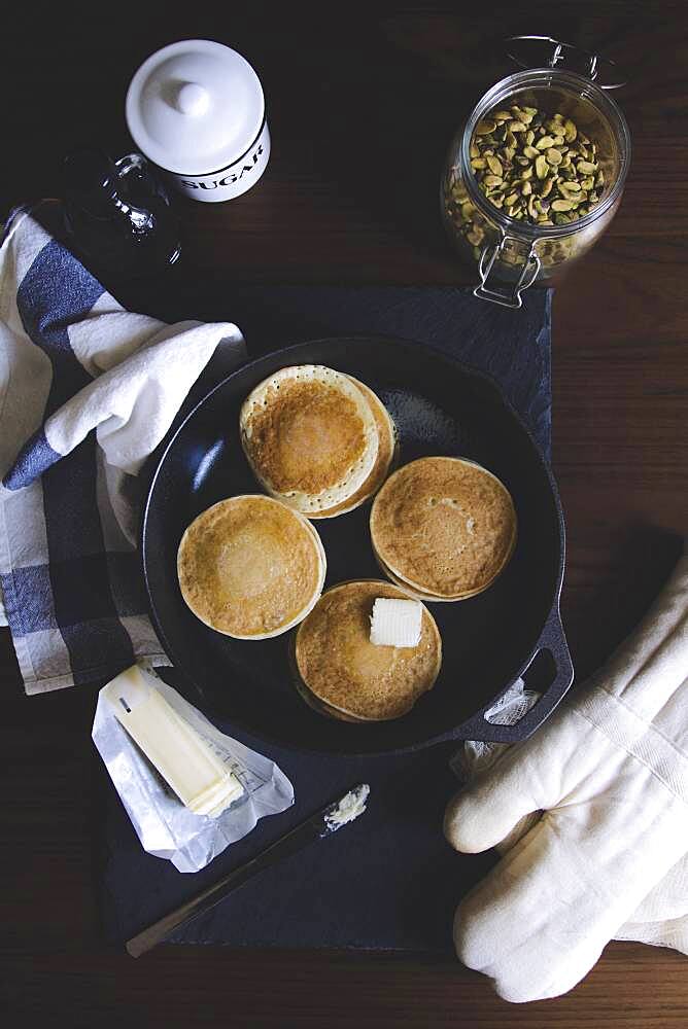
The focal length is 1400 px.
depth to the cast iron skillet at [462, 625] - 100.4 cm
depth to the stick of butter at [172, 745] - 99.1 cm
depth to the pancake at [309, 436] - 96.0 cm
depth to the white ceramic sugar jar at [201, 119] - 90.4 cm
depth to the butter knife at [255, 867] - 99.8 cm
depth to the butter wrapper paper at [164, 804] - 100.1 cm
